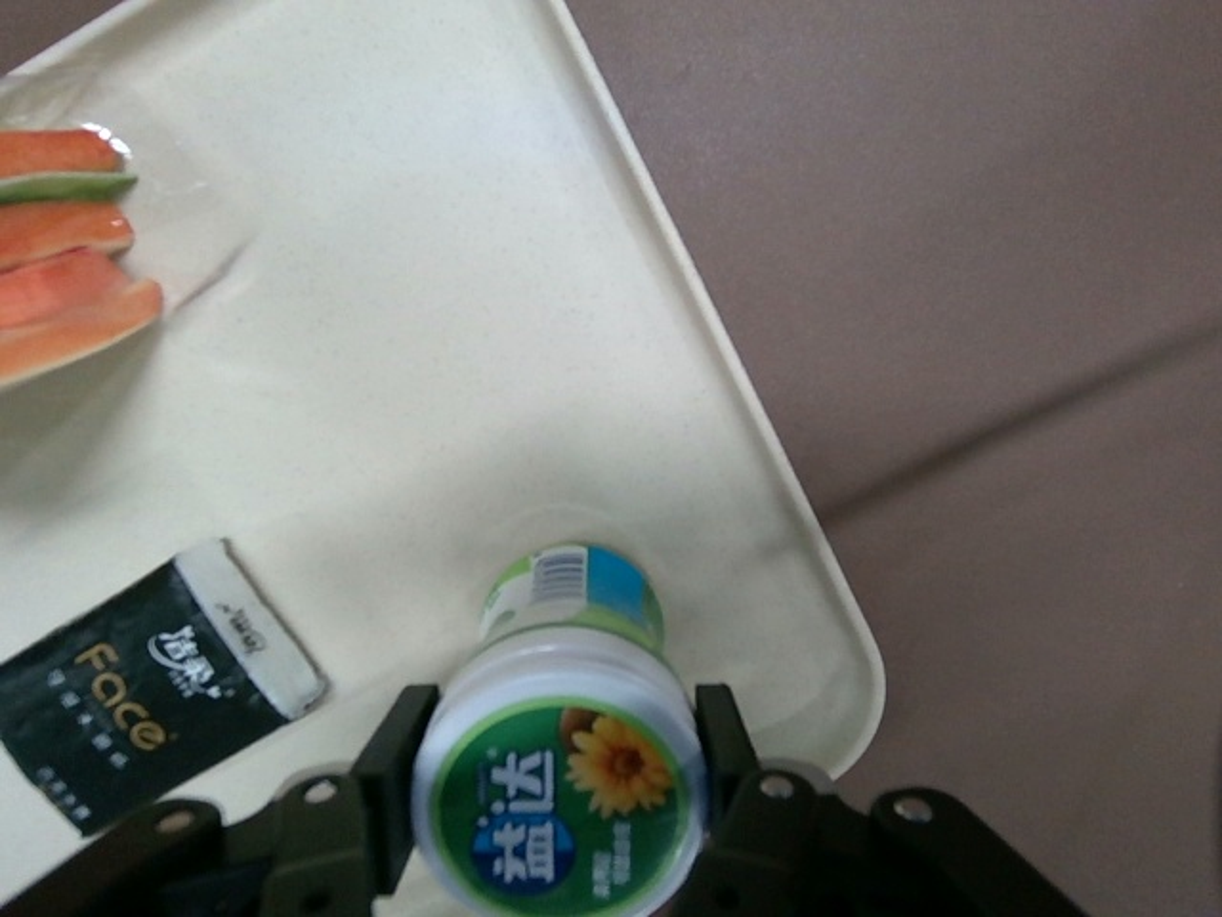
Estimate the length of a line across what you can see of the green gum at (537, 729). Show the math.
Physical span ≈ 4.7 cm
Endpoints: (426, 729), (695, 729)
Apparent span = 695 − 426 = 269 px
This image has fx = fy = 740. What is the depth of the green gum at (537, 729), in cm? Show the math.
Depth = focal length × physical span ÷ apparent span = 740 × 4.7 ÷ 269 = 12.9 cm
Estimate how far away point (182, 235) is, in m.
0.197
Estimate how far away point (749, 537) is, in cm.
20.6
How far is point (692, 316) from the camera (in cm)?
19.6
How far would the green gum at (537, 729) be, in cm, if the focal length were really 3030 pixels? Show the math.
Depth = focal length × physical span ÷ apparent span = 3030 × 4.7 ÷ 269 = 52.9 cm
